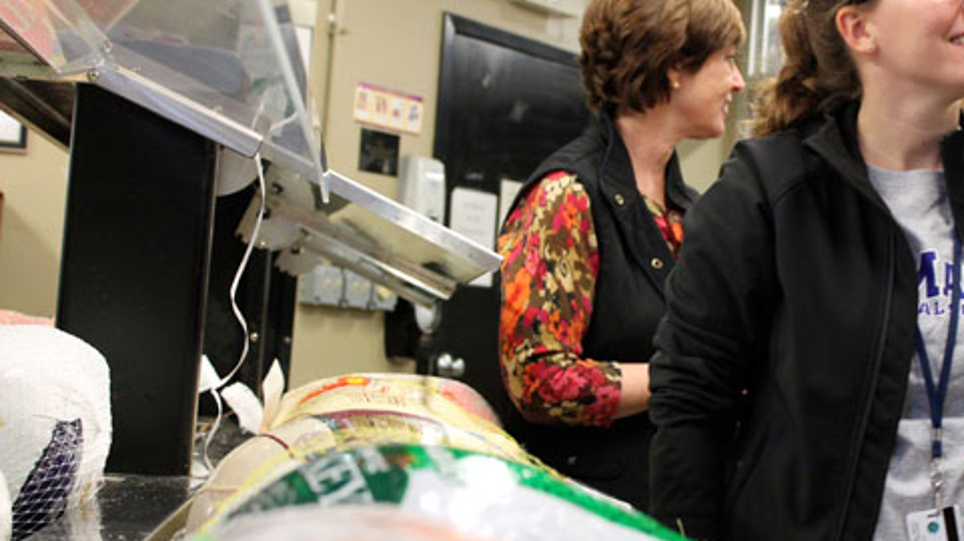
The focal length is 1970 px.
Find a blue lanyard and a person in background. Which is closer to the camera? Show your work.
Blue lanyard: at (942, 375), depth ≈ 190.7 cm
Person in background: at (614, 227), depth ≈ 238.9 cm
Comparison: 190.7 < 238.9
Closer: blue lanyard
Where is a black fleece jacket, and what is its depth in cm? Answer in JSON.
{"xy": [846, 363], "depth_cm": 189.9}
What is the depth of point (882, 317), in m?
1.91
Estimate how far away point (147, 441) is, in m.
2.02
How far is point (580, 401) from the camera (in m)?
2.29
